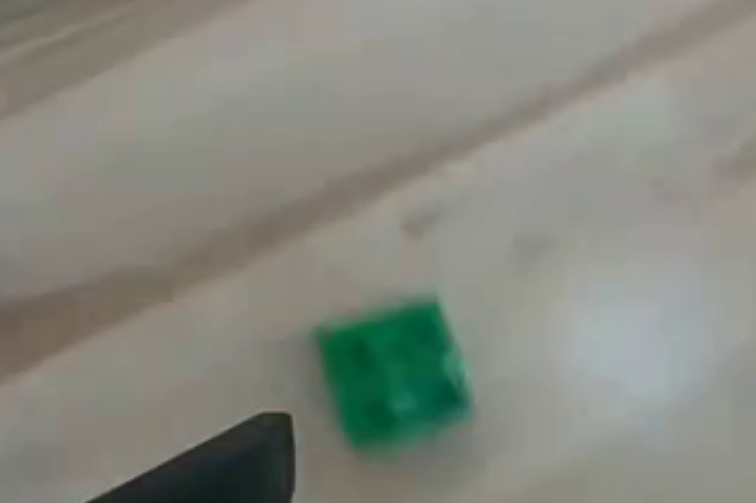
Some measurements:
To pick up the lone green cube, how wide is it across (inches)? Leave out the unit.
Answer: 1.4
Give me the range from the camera to the lone green cube. In inches, please. Leave out the unit.
Answer: 7.6
